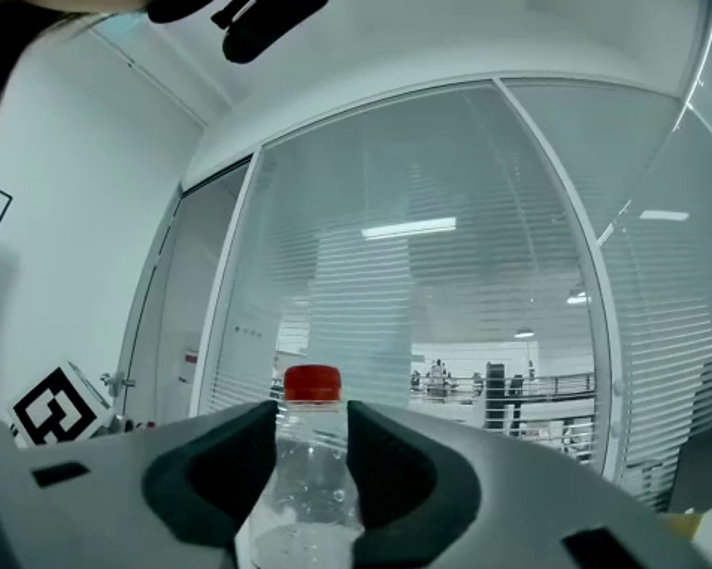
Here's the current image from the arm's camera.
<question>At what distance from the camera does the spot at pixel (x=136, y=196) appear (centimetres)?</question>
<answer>Looks like 125.6 centimetres.</answer>
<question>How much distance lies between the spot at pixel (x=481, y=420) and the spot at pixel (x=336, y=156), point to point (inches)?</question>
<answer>roughly 41.1 inches</answer>
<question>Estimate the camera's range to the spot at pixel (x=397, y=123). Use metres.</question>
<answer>It's roughly 0.863 metres from the lens.</answer>
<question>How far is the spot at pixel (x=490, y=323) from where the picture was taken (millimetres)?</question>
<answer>I'd estimate 541 millimetres.</answer>
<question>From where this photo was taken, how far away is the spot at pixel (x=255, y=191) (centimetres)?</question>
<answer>I'd estimate 103.3 centimetres.</answer>
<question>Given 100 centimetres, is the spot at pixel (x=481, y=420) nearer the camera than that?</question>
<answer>yes</answer>
